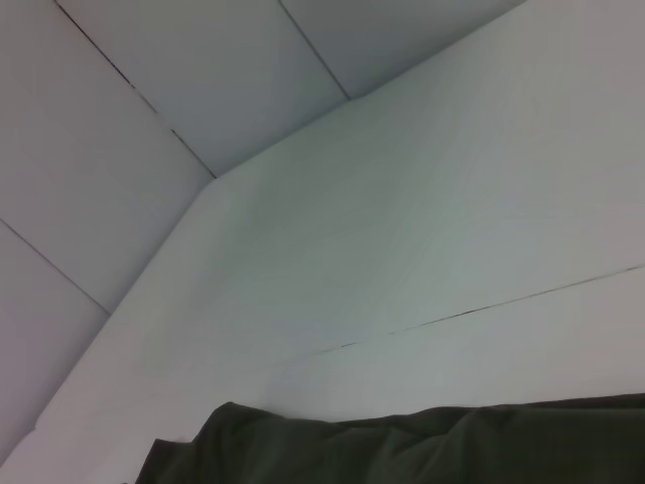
Query: Of the point at <346, 214> and the point at <416, 234>, which is a longer way from the camera?
Result: the point at <346, 214>
Query: Tell me how far into the scene the point at <612, 153> sits, measured from the camera. Use metres.
Result: 0.465 metres
Query: What's the distance from my viewpoint to the point at <229, 16>? Use metres.
Result: 1.014 metres
Query: Along the optical axis, what's the offset from the point at <604, 313> to the point at <320, 148>? Use metres.
Result: 0.606 metres
Query: What's the z-distance of the point at <504, 342> from the camera? Use metres.
Result: 0.389 metres
